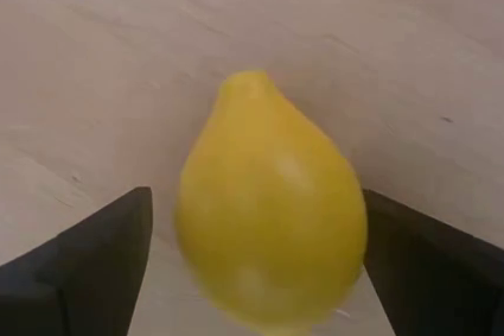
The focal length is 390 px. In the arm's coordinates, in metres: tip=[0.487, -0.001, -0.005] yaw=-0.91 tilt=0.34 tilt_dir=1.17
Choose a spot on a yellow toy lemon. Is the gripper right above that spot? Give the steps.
Yellow toy lemon: at (271, 204)
Going straight down, the gripper lands at: (262, 203)
Gap right in the picture ≈ 0.005 m
Gap up in the picture ≈ 0.008 m
Picture right, in the arm's axes = (cos(yaw), sin(yaw)) = (cos(-0.91), sin(-0.91)) = (0.614, -0.790)
Picture up, in the arm's axes = (-sin(yaw), cos(yaw)) = (0.790, 0.614)
Move = gap right × picture right + gap up × picture up = 0.005 × (0.614, -0.790) + 0.008 × (0.790, 0.614) = (0.009, 0.001) m
Goal = tip + move = (0.487, -0.001) + (0.009, 0.001) = (0.496, 0.000) m
Distance to move = √(0.009² + 0.001²) = 0.009 m
Lined up (within 0.02 m)? 0.009 < 0.02, so yes
